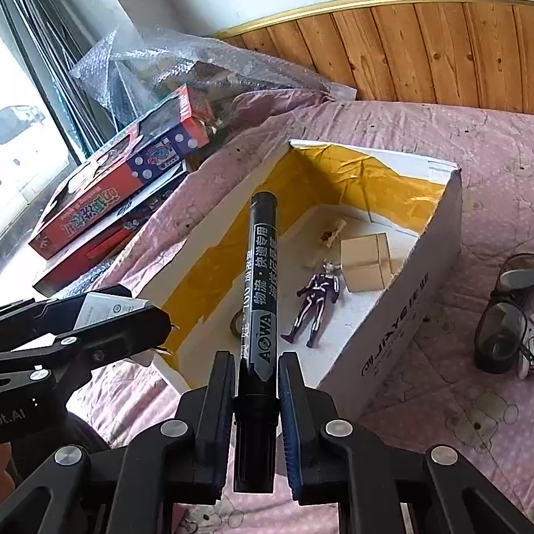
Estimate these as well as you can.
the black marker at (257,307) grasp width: 13 millimeters.
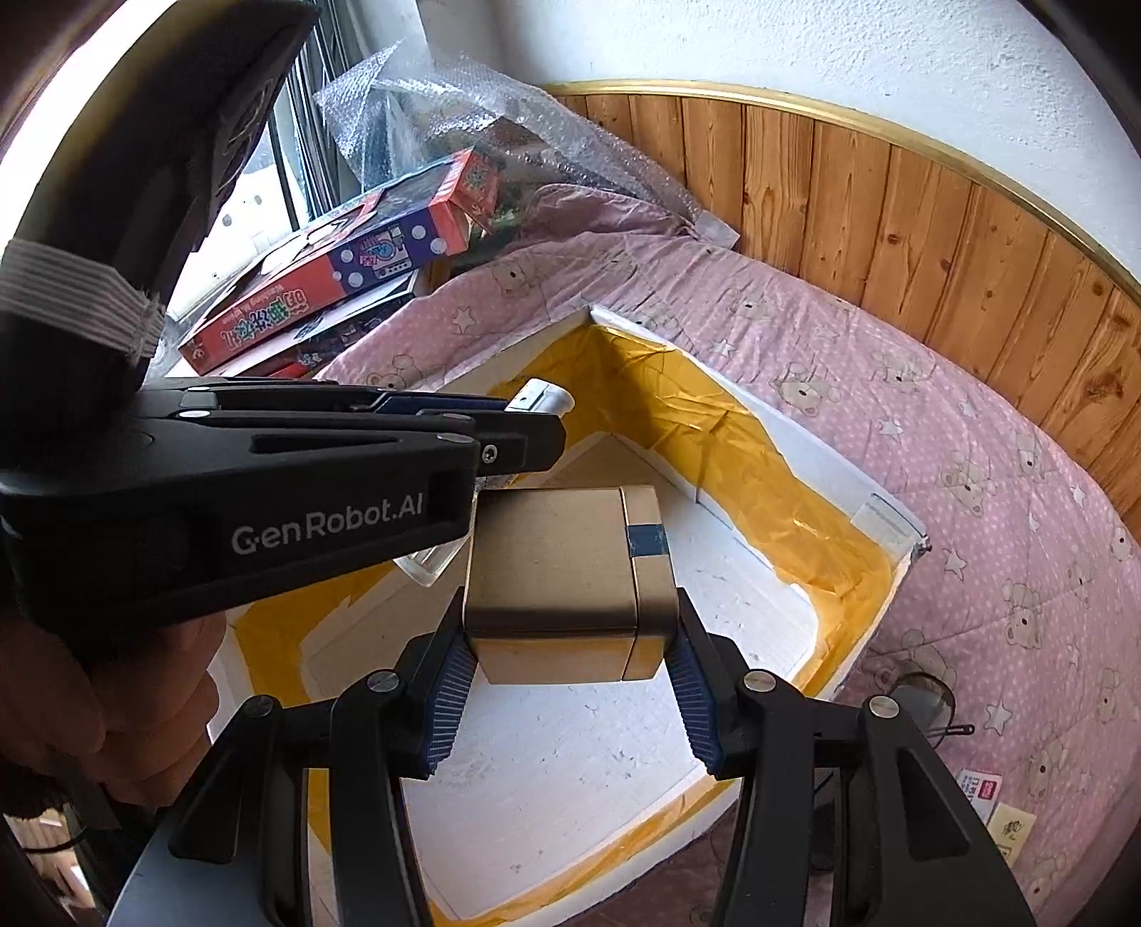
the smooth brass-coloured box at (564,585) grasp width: 50 millimeters.
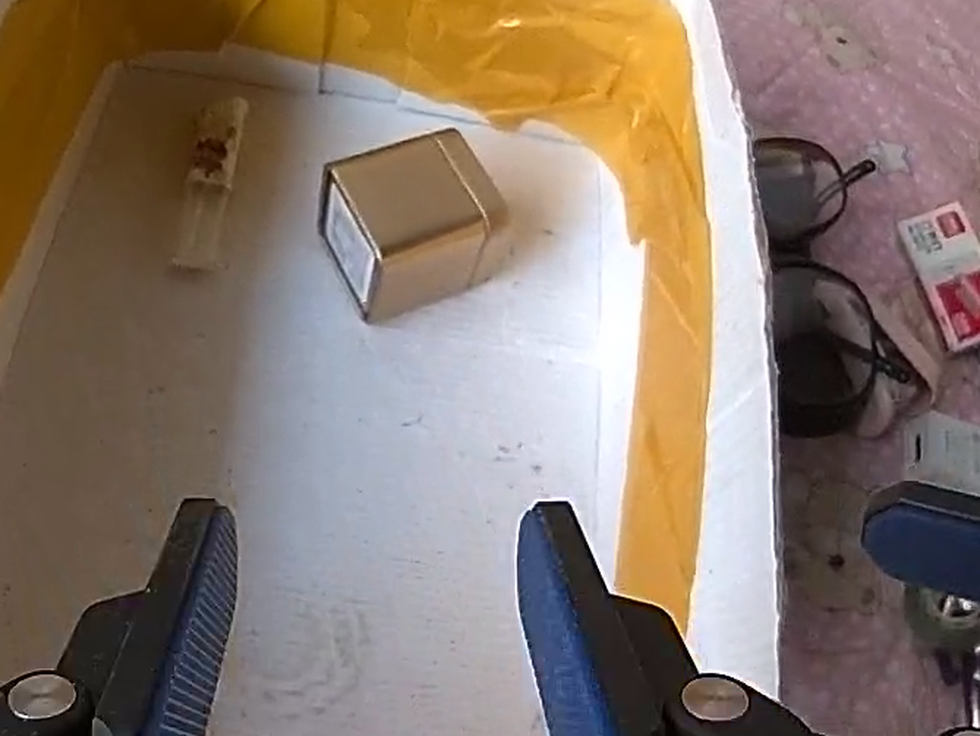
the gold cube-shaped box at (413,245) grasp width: 64 millimeters.
